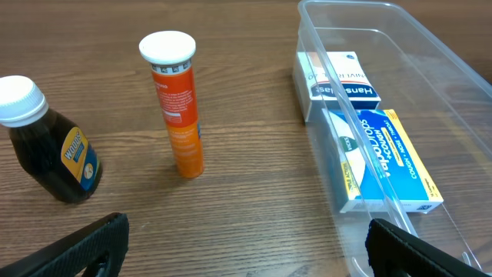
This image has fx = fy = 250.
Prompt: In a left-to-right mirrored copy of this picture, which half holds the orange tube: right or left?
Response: right

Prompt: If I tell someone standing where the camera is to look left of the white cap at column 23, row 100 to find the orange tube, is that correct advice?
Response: no

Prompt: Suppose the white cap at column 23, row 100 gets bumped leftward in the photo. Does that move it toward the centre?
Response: no

